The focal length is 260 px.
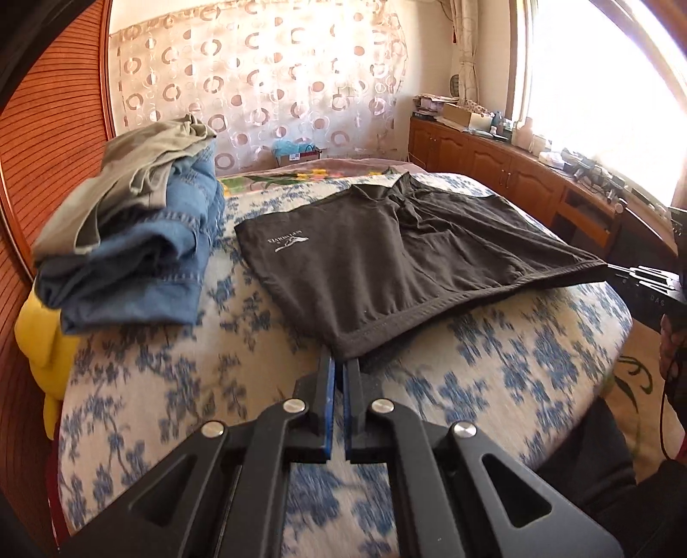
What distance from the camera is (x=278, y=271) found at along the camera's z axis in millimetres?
238

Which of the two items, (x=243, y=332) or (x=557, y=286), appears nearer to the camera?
(x=243, y=332)

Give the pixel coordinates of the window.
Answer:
(601, 86)

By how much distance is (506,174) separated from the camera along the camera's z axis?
1.238 meters

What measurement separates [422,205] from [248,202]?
0.863ft

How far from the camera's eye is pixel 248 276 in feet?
0.821

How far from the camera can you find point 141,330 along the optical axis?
19.2 centimetres

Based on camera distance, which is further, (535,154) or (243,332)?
(535,154)

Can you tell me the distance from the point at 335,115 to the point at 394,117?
0.511m

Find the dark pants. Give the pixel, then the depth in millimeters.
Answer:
(387,253), 238 millimeters

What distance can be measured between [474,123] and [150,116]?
234.0cm

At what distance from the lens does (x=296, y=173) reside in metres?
1.245

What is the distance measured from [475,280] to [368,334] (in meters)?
0.145

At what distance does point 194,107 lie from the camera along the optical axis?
1.378 m

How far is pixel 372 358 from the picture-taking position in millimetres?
180

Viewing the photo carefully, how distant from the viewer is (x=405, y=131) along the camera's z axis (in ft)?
6.549

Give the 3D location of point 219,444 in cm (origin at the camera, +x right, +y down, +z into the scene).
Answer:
(-3.3, 4.4, 5.7)

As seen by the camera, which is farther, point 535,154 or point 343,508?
point 535,154

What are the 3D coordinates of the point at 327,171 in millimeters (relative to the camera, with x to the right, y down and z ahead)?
(-70, -590, 1274)

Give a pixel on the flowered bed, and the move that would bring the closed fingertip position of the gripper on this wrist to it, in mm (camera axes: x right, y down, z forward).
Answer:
(215, 356), offset (-96, 20, 49)
